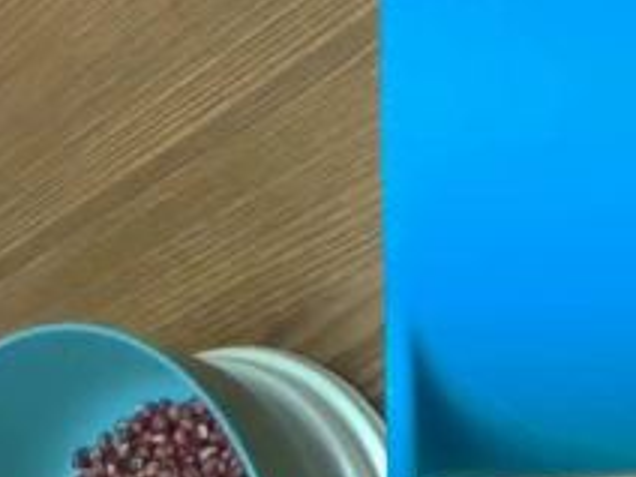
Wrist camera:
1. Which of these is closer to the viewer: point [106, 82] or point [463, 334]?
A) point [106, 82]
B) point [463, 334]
B)
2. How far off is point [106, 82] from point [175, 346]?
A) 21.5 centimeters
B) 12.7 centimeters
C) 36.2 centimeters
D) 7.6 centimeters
B)
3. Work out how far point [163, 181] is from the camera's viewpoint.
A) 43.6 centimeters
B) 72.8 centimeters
A)
